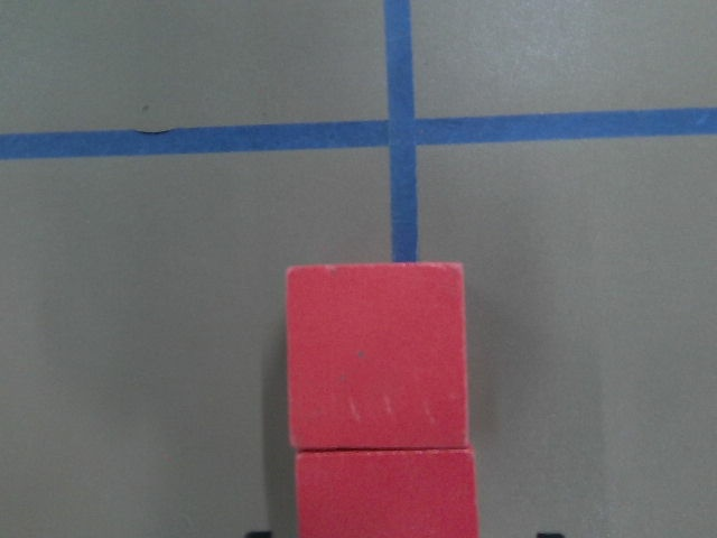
Find the distance between the surface at column 648, row 409 and the camera. Reply in plain English.
Answer: Looks like 18.7 cm.
In this picture, how far from the camera is the surface at column 594, row 127? Reply in plain English.
Answer: The surface at column 594, row 127 sits about 19.2 cm away.
Is the surface at column 715, row 252 or is the surface at column 372, row 361 the farther one from the camera? Reply in plain English.
Answer: My answer is the surface at column 715, row 252.
